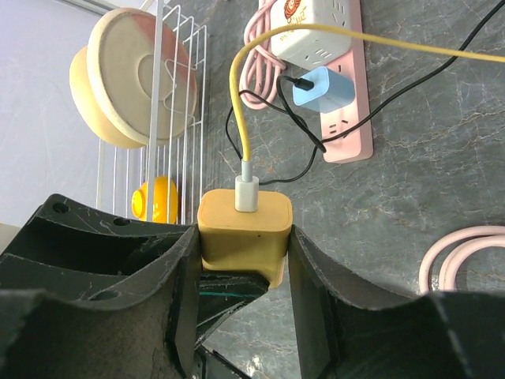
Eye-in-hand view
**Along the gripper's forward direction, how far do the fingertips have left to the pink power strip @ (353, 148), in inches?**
Roughly 5.5 inches ahead of the tips.

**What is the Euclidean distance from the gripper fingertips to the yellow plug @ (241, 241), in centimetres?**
Distance is 1.4 centimetres.

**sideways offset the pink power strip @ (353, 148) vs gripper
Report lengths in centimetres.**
10.1 centimetres right, approximately.

